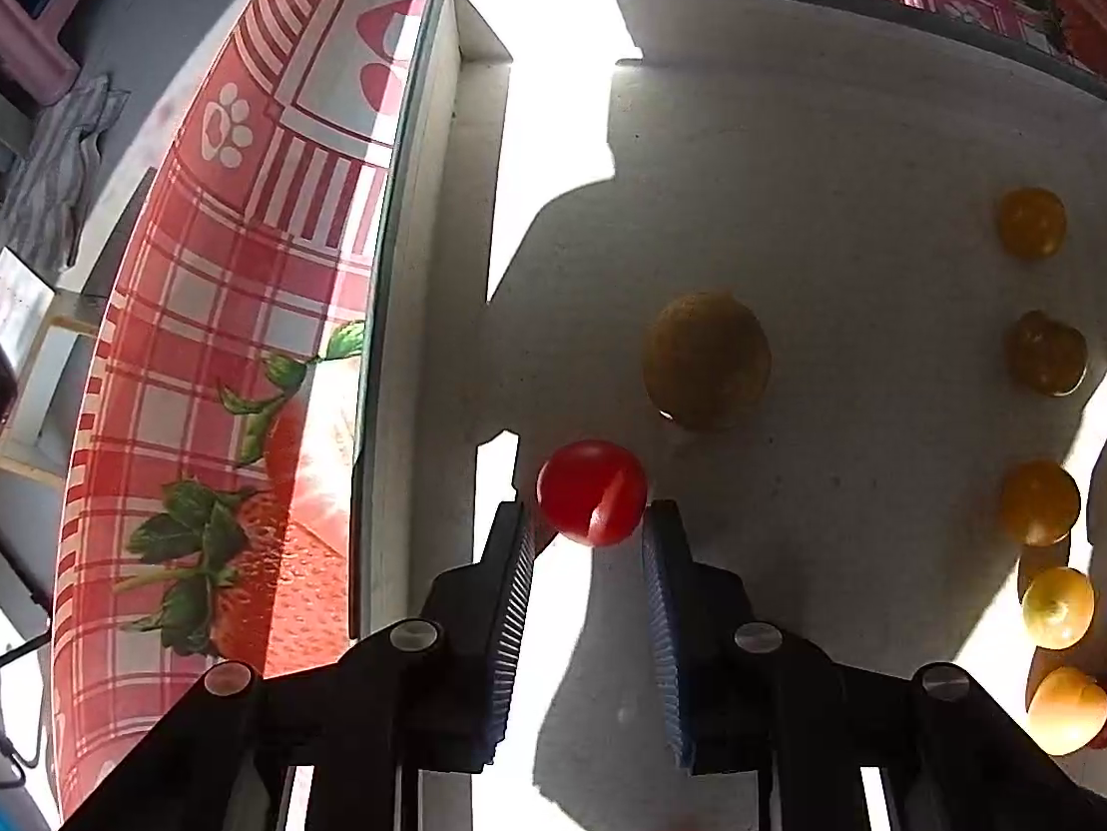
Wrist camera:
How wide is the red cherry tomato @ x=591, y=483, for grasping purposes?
about 2.1 centimetres

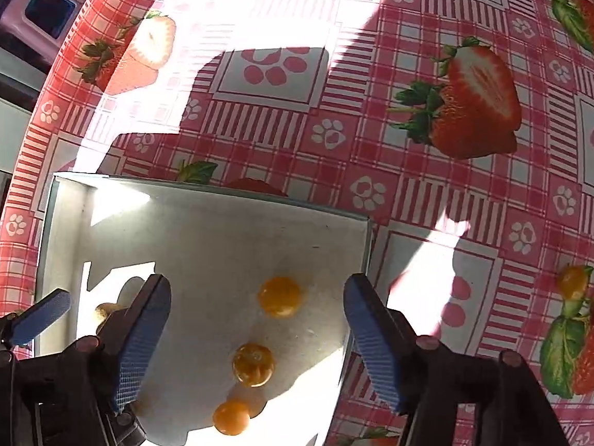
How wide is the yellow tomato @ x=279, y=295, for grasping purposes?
about 2.1 centimetres

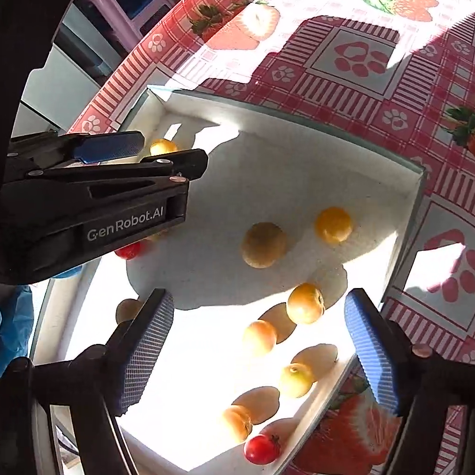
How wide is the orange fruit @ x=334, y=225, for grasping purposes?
about 2.1 centimetres

